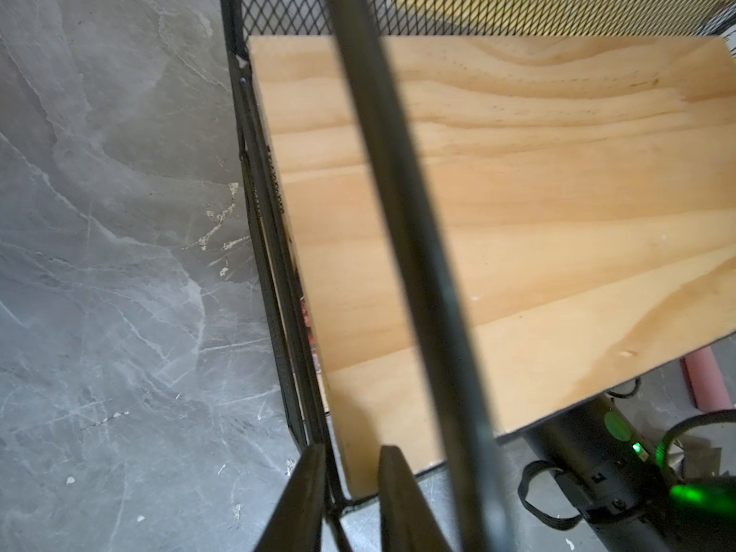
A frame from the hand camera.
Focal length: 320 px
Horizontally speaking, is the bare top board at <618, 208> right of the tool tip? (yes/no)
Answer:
yes
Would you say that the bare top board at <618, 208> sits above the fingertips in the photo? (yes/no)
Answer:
Yes.
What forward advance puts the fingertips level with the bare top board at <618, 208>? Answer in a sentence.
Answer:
Along the tool axis, the bare top board at <618, 208> sits beyond the tool tip by 7.6 centimetres.
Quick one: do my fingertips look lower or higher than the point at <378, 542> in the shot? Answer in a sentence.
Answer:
The fingertips are higher in the shot.
